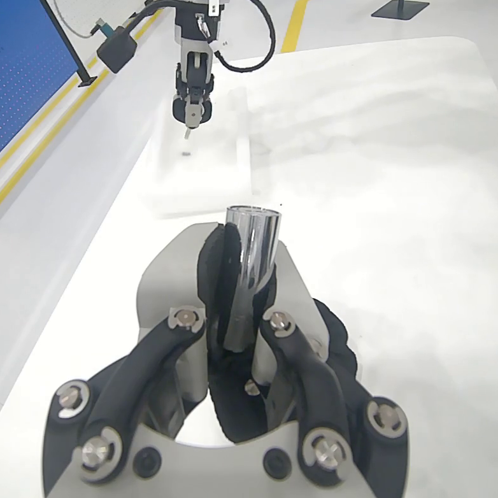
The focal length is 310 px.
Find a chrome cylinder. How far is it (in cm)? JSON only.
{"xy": [251, 230], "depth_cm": 9.9}
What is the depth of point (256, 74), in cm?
65.1
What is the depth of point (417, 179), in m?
0.394
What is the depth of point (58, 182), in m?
1.811
